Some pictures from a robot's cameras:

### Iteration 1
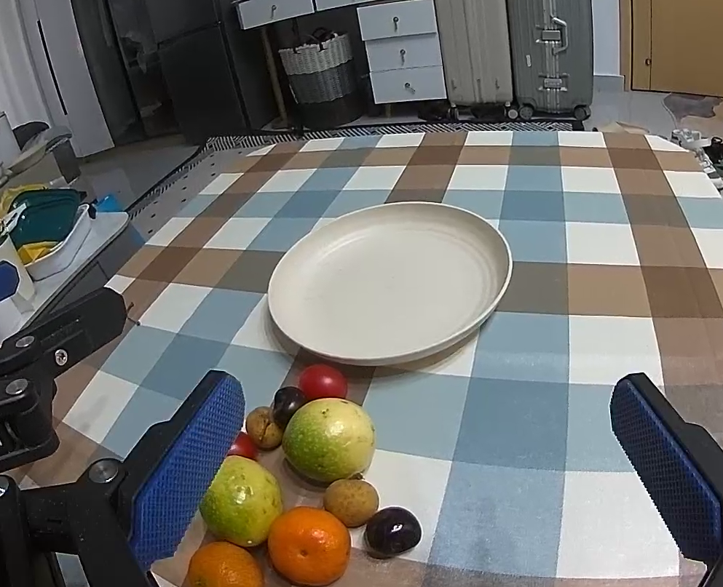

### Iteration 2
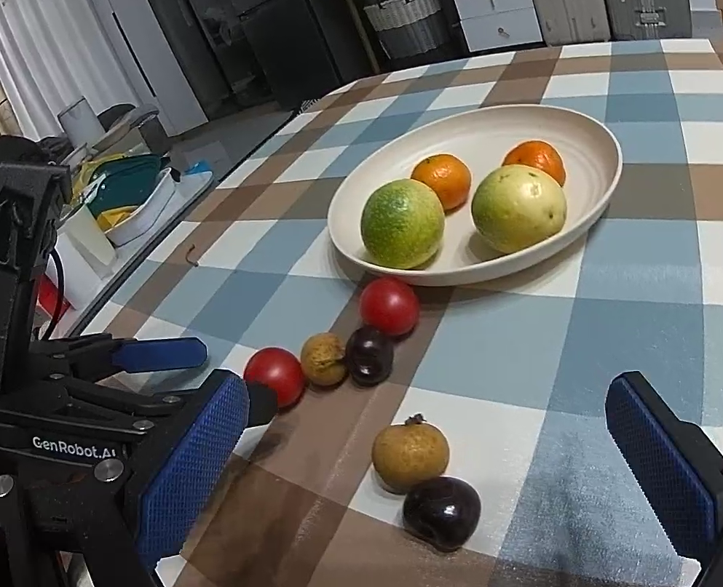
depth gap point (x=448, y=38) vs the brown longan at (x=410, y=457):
71.7 in
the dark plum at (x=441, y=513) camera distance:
5.6 in
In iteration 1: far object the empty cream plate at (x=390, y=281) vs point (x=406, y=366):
the empty cream plate at (x=390, y=281)
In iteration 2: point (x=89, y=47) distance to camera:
115.0 in
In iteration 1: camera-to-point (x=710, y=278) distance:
11.8 in
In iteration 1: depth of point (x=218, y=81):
90.8 in
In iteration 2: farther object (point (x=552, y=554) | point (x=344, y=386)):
point (x=344, y=386)
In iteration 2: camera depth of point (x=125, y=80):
129.4 in
